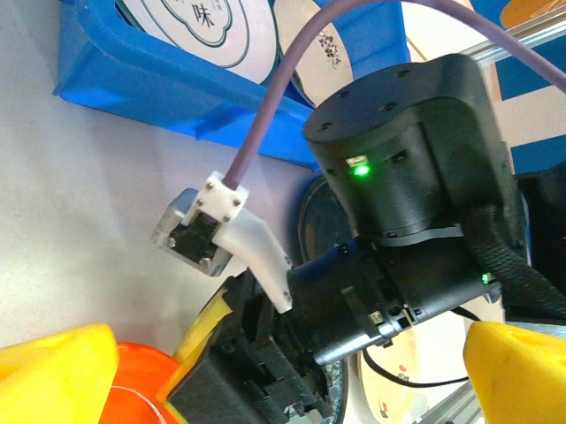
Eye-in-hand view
Prompt: In the wrist camera image, does the cream plate at 323,71 need to be moved right or left to be at the blue plastic bin at 117,70?
Response: left

Prompt: depth relative to the camera, the blue plastic bin at 117,70 vs the cream plate at 323,71: farther or closer?
Response: closer

